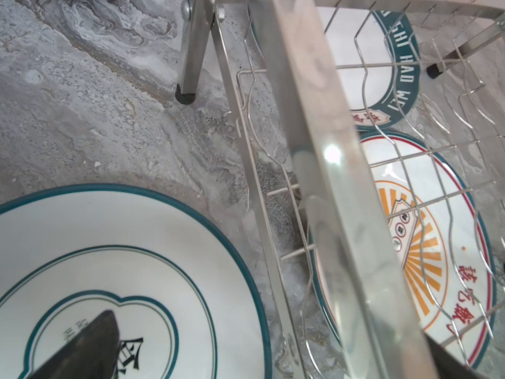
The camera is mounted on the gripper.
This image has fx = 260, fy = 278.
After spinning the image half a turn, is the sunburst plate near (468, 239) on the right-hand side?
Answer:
No.
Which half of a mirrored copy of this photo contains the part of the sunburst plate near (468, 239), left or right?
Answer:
Left.
